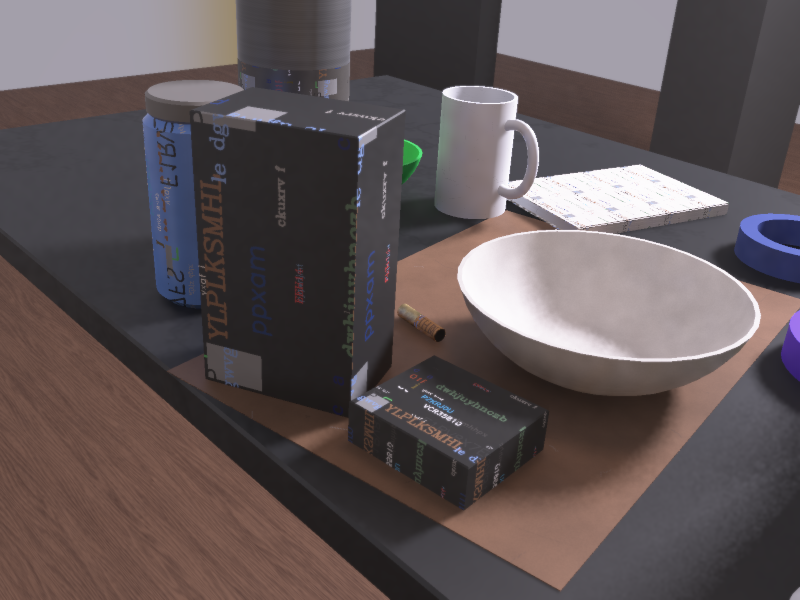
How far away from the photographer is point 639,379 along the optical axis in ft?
1.59

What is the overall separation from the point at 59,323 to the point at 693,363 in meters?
2.19

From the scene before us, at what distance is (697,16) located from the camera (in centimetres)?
268.5

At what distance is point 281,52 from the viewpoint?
62.8 cm

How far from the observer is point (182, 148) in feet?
1.84

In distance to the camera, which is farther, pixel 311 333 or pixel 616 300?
pixel 616 300

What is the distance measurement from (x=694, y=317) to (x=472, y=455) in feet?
0.79

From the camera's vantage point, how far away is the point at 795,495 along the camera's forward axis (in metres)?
0.46

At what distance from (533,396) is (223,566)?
1204 millimetres

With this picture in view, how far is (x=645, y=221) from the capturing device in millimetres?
806

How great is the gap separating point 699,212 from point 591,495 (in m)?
0.47

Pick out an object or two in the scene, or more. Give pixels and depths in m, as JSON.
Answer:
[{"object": "mug", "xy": [480, 152], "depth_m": 0.779}, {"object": "box", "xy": [448, 429], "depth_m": 0.452}]

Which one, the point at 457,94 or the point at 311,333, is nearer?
the point at 311,333

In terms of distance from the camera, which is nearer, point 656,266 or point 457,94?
point 656,266

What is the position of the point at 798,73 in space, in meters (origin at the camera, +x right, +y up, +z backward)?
(1.327, 0.755, -2.842)

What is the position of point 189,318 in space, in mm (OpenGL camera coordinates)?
(-149, -13, -606)

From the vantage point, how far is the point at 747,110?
2687mm

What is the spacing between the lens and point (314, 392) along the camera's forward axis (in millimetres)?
506
